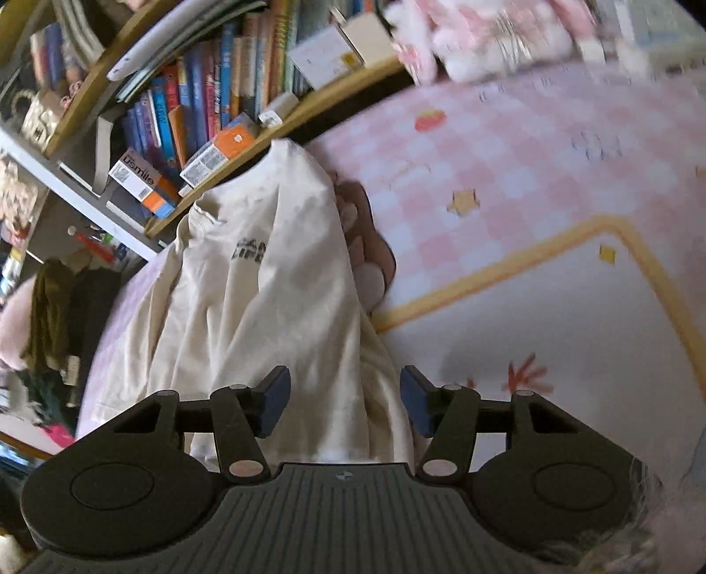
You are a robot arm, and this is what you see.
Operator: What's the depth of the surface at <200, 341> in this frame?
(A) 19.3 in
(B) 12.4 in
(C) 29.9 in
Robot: (B) 12.4 in
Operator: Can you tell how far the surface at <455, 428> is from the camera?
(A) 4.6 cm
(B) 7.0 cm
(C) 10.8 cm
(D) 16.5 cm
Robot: (B) 7.0 cm
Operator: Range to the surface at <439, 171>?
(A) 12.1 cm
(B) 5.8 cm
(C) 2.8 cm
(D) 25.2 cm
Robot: (D) 25.2 cm
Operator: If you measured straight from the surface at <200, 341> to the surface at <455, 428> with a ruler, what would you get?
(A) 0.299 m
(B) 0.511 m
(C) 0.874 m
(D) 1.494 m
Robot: (A) 0.299 m
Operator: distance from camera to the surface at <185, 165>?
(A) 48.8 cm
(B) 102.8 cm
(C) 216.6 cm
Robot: (A) 48.8 cm
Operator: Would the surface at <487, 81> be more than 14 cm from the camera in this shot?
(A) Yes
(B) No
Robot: (A) Yes
